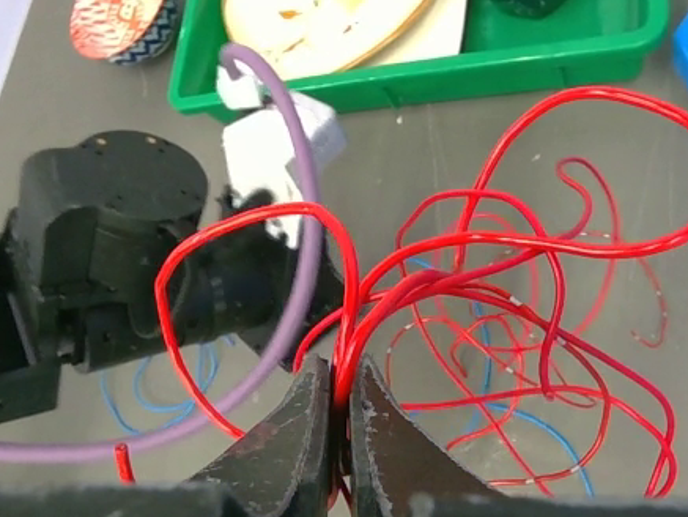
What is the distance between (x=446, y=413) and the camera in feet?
1.334

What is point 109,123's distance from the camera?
634 millimetres

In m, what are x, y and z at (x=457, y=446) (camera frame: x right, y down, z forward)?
(0.074, 0.123, 0.397)

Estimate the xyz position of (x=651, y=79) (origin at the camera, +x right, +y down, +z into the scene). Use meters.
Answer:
(0.205, -0.119, 0.409)

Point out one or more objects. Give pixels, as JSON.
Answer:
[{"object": "red cable", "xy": [548, 270]}]

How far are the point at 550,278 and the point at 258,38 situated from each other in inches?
12.52

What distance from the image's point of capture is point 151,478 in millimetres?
495

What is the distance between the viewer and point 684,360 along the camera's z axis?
0.355m

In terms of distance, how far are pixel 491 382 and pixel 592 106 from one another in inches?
7.91

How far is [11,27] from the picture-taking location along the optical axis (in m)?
0.791

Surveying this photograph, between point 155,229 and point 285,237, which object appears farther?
point 285,237

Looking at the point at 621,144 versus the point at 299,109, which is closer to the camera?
the point at 299,109

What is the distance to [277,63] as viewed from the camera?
52.0 centimetres

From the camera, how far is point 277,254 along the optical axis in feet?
1.111

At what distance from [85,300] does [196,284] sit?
5.7 cm

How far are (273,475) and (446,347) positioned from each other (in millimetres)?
351

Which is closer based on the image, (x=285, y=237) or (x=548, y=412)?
(x=285, y=237)

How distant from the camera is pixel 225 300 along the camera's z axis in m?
0.326
